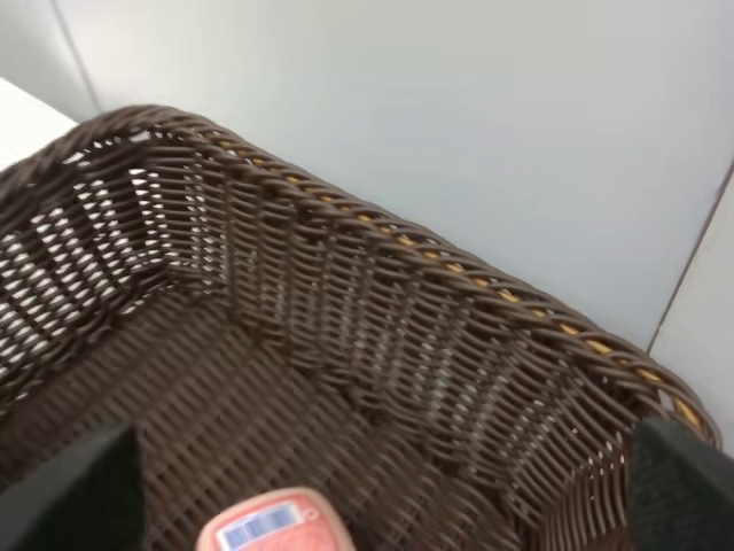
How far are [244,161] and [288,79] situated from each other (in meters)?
0.043

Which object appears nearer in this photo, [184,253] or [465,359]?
[465,359]

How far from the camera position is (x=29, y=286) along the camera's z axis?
1.072 ft

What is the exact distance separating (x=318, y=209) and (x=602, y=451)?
143 mm

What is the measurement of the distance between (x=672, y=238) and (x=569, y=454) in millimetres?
92

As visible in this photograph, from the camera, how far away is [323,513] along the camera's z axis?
0.929 ft

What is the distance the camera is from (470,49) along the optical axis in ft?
0.769

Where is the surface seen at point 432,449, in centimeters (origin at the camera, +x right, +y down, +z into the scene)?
(2.9, 7.9, 31.9)

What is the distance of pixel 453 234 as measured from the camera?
30.3 cm

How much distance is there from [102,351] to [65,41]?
0.224 metres

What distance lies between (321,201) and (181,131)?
8.4 centimetres

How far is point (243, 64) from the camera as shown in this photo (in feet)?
1.103

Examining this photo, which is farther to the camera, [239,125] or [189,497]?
[239,125]

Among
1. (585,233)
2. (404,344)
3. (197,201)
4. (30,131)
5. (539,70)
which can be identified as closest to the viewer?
(539,70)

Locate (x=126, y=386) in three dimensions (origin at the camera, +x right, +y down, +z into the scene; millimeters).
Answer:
(-119, 53, 343)

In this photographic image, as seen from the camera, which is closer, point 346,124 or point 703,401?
point 703,401

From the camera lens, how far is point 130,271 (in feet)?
1.191

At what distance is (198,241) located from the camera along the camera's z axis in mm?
356

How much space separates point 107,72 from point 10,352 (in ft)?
0.645

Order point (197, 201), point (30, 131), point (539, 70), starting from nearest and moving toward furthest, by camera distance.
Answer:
point (539, 70) < point (197, 201) < point (30, 131)

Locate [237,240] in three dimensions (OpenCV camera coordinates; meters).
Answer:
(-0.064, -0.018, 0.337)

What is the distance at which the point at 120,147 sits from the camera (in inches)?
13.11

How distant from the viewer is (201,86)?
0.375 meters
